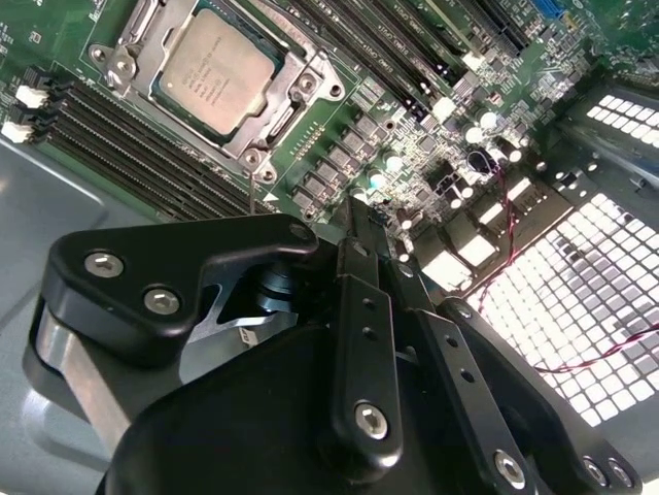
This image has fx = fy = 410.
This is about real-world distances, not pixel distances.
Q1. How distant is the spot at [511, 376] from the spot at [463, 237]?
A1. Close to 12.6 centimeters.

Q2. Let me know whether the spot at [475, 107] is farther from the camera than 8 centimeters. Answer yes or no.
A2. Yes.

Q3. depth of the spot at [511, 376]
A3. Its depth is about 9.6 centimeters.

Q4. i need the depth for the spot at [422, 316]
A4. I'd say 9.7 centimeters.

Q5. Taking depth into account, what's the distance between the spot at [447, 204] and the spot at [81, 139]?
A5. ~19.5 centimeters

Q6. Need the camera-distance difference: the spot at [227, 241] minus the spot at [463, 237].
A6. My estimate is -12.0 centimeters.

